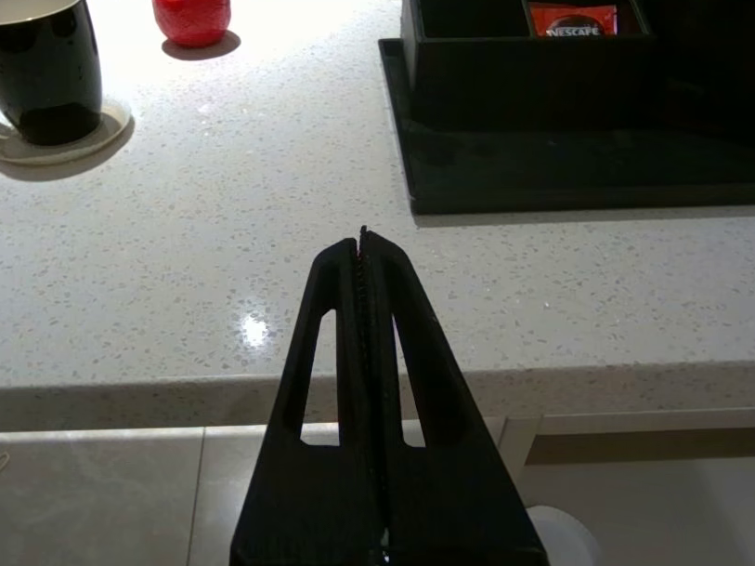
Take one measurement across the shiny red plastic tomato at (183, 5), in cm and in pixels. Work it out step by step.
True span: about 6.9 cm
Edge pixels: (154, 9), (229, 0)
Span in pixels = sqrt((229 - 154)^2 + (9 - 0)^2) = 76 px
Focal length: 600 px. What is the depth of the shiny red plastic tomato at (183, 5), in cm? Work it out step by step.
Distance = focal length * true span / span in pixels = 600 * 6.9 / 76 = 54.5 cm
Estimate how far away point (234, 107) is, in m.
0.48
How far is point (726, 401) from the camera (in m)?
0.28
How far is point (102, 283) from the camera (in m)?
0.33
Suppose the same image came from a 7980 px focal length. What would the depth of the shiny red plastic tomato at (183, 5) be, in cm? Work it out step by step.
Distance = focal length * true span / span in pixels = 7980 * 6.9 / 76 = 724.5 cm
